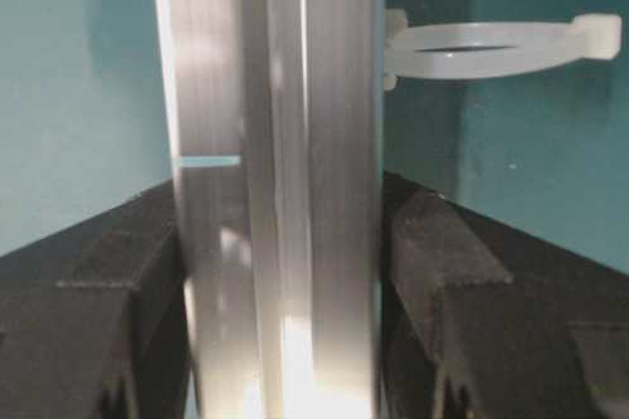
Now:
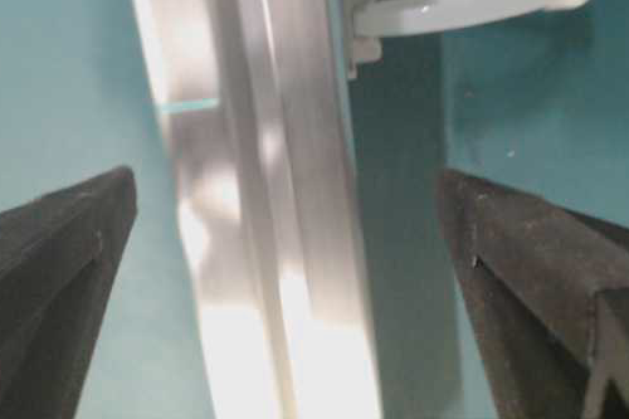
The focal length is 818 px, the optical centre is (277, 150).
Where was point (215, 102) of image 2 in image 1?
[236, 160]
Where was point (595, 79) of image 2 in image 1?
[608, 114]
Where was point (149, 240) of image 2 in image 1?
hidden
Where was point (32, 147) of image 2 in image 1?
[18, 136]
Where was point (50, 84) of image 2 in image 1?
[42, 75]
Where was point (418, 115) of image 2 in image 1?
[425, 134]
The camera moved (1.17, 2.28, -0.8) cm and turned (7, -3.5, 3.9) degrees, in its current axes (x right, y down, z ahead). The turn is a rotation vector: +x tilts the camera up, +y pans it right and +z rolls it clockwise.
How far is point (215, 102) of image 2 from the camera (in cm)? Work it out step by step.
Same point in image 1: (236, 160)
Lens distortion: small
Without the rotation = (236, 160) rotated by (-7, 3.5, -3.9) degrees = (290, 262)
Parallax in y = 262 − 102 = 160 px
Pixels from centre = 262 − 150 = 112 px
Depth = (focal length × move down − pixels from centre × move ahead) / parallax = (818 × 2.28 − 112 × (-0.8)) / 160 = (1865.04 − (-89.6)) / 160 = 1954.64 / 160 = 12.2 cm
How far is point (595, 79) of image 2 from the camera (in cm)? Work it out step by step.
Same point in image 1: (608, 114)
Lens distortion: small
Without the rotation = (608, 114) rotated by (-7, 3.5, -3.9) degrees = (668, 190)
Parallax in y = 190 − 79 = 111 px
Pixels from centre = 190 − 150 = 40 px
Depth = (focal length × move down − pixels from centre × move ahead) / parallax = (818 × 2.28 − 40 × (-0.8)) / 111 = (1865.04 − (-32)) / 111 = 1897.04 / 111 = 17.1 cm
